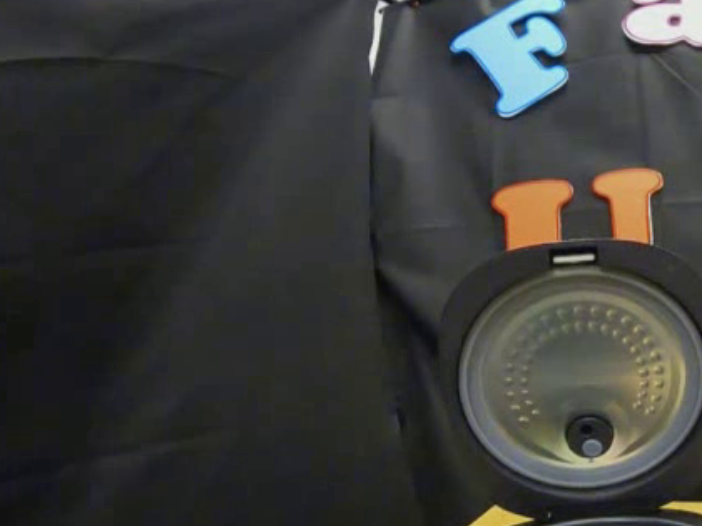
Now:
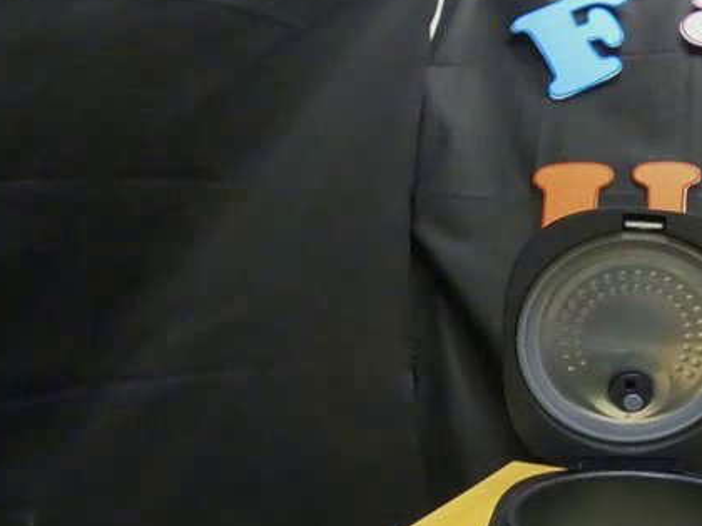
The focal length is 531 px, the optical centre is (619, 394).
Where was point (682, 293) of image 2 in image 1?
[629, 325]
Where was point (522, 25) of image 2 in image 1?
[462, 45]
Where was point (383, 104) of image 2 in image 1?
[331, 144]
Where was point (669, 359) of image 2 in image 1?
[626, 397]
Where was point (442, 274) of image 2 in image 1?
[413, 313]
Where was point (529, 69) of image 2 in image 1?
[474, 89]
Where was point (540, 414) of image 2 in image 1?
[498, 468]
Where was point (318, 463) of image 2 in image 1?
[316, 513]
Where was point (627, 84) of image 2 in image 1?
[576, 92]
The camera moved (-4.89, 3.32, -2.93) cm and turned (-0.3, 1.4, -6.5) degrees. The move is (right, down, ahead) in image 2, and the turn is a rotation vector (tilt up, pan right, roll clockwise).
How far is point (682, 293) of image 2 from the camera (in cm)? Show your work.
Same point in image 1: (629, 325)
Lens distortion: too large to triangulate
Depth ≈ 42.2 cm
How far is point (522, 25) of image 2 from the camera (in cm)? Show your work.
Same point in image 1: (462, 45)
Lens distortion: too large to triangulate
Depth ≈ 91.8 cm
